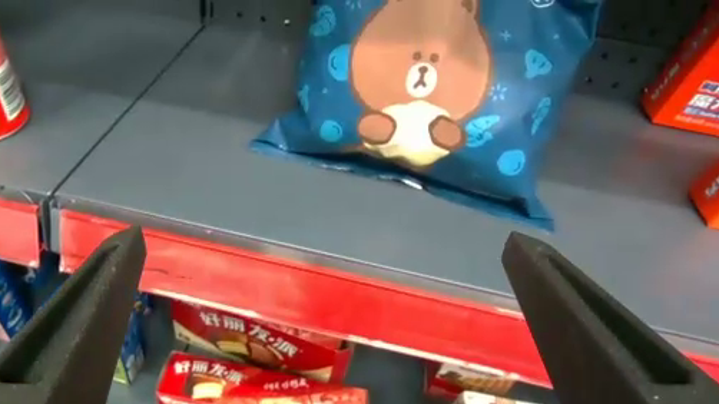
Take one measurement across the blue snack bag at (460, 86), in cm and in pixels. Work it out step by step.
True size ≈ 14.5 cm
Edges: (304, 51), (558, 109)
Apparent size = sqrt((558 - 304)^2 + (109 - 51)^2) = 261 px
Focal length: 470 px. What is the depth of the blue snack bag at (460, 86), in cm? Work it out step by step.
Distance = focal length * true size / apparent size = 470 * 14.5 / 261 = 26.1 cm
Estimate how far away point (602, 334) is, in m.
0.085
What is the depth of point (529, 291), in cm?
10.8
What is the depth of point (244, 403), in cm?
48.1
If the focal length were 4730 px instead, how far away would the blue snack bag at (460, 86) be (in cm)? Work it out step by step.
Distance = focal length * true size / apparent size = 4730 * 14.5 / 261 = 262.8 cm
